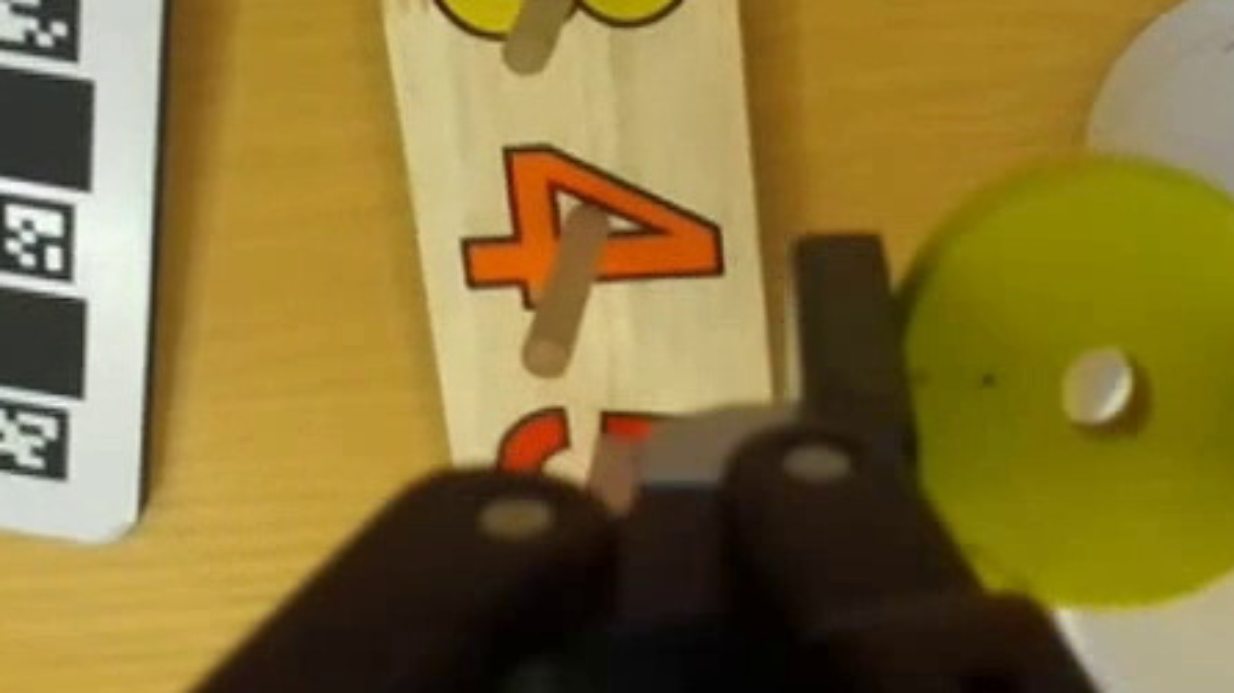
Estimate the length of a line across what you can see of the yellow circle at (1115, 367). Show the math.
Real size ~ 3.9 cm
Edges: (1108, 154), (1124, 607)
Size in the image = sqrt((1124 - 1108)**2 + (607 - 154)**2) = 453 px
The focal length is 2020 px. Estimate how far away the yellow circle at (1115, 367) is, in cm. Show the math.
Distance from the camera = focal length * real size / size in the image = 2020 * 3.9 / 453 = 17.4 cm
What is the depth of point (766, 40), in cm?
31.7
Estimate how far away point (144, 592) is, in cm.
36.1
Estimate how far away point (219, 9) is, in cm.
31.9
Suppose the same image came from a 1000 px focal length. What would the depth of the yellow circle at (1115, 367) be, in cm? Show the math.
Distance from the camera = focal length * real size / size in the image = 1000 * 3.9 / 453 = 8.6 cm
